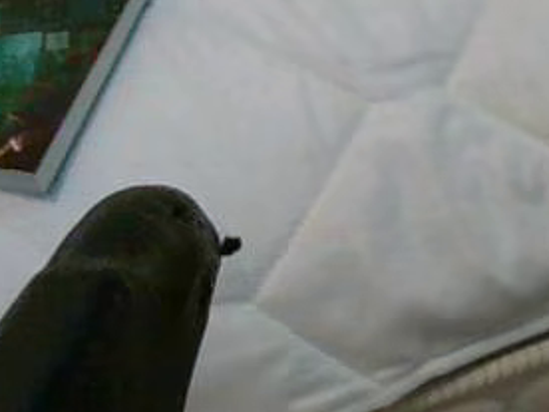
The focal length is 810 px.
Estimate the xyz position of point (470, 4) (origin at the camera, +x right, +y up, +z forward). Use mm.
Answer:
(82, 84, 328)

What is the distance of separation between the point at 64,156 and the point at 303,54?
0.310ft

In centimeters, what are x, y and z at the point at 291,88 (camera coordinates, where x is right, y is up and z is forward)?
(0.7, 4.4, 30.7)

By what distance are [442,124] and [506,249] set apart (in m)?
0.054

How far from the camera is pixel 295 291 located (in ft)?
0.944

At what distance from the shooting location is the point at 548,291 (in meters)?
0.310

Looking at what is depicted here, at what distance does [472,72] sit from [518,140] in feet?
0.109

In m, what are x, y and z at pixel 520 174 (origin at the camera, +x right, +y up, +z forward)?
(0.095, 0.012, 0.303)

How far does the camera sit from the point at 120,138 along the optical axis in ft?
0.964

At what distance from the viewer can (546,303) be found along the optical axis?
1.027 ft

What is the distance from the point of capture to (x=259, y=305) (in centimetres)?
28.6

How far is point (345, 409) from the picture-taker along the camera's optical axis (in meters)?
0.301

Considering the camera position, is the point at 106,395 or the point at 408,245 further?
the point at 408,245

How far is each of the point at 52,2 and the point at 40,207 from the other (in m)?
0.083

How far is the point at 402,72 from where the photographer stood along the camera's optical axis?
0.312 m

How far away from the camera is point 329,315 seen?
29.0 cm

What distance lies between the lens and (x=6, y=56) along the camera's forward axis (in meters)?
0.302

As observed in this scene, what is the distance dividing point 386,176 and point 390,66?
47mm

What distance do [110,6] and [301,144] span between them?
0.291 feet

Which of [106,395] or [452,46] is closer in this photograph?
[106,395]

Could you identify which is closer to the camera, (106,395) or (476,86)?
(106,395)
